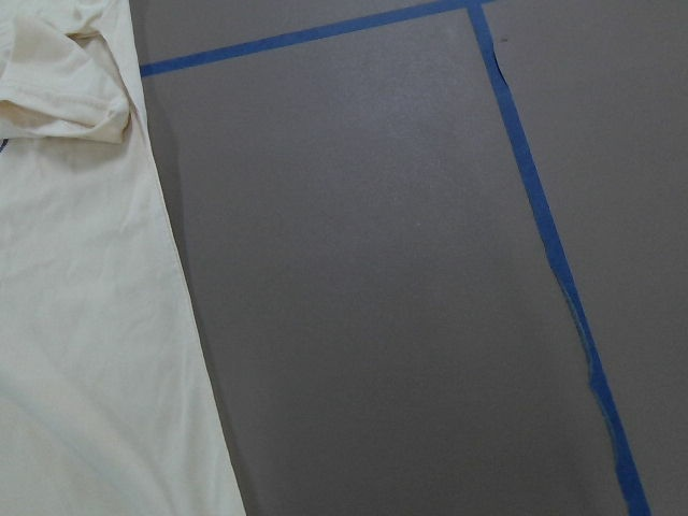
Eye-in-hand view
Question: Find the distance between the spot at pixel (247, 320) and the spot at pixel (33, 125). Give it in cm.
Answer: 20.2cm or so.

Question: What distance is the spot at pixel (282, 398) from the camera at, in cm?
Answer: It's about 26.7cm away.

Question: How much extra depth does the spot at pixel (98, 65) have over the spot at pixel (261, 448), in cm?
Answer: About 8.7cm further away.

Question: Looking at this photo, what's the depth of the spot at pixel (152, 410), in cm?
Answer: The depth is 27.0cm.

Question: Tell me how far into the scene the spot at pixel (33, 125) sits, measured from the camera. Give it in cm.
Answer: That's 33.0cm.

Question: how far apart the spot at pixel (98, 65) and the spot at pixel (261, 448)
Give it in cm.
Answer: About 28.2cm.

Question: What distance is the spot at pixel (129, 214) from the camera at, in cm?
Answer: Its depth is about 30.9cm.

